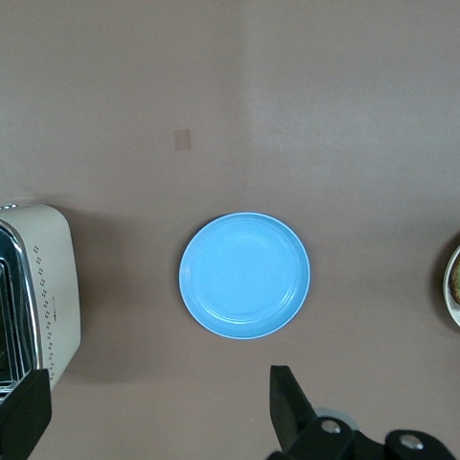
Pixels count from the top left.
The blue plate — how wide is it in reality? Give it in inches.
8
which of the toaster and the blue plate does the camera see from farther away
blue plate
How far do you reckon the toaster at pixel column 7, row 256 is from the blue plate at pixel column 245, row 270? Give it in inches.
13
